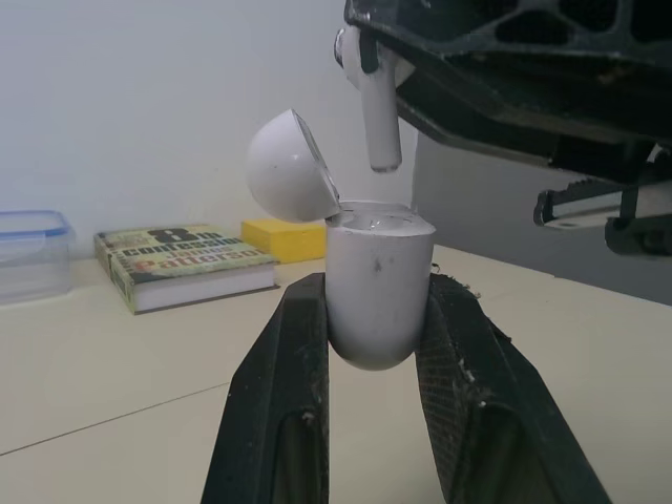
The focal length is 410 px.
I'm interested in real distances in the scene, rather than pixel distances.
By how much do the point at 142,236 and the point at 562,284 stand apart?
2.027 feet

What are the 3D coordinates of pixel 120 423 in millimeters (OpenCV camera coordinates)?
(-139, 110, 258)

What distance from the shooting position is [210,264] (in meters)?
0.49

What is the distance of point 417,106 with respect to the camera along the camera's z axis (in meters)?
0.08

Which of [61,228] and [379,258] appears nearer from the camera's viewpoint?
[379,258]

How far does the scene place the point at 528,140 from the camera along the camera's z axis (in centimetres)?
9.0

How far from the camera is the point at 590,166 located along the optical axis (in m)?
0.10

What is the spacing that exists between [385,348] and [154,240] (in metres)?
0.57

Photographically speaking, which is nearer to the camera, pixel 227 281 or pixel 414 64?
pixel 414 64

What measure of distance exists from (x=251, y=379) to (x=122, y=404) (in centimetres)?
26.3

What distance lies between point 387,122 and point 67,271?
1.686ft

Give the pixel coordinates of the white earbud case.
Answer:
(379, 269)

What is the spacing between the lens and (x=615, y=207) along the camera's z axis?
0.339ft

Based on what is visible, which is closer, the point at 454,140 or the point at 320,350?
the point at 320,350

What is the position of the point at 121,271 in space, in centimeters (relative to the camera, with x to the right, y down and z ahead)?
(-24.7, 2.2, 46.4)

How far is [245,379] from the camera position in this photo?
0.211 feet

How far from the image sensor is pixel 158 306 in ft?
1.45

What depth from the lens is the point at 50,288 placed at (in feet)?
1.52
